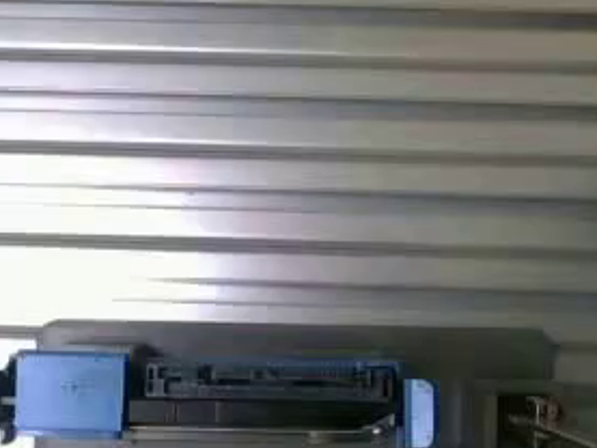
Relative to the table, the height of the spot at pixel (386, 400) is 156 mm.
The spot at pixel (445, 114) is 0 mm above the table.
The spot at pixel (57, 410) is 161 mm above the table.
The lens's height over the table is 365 mm.
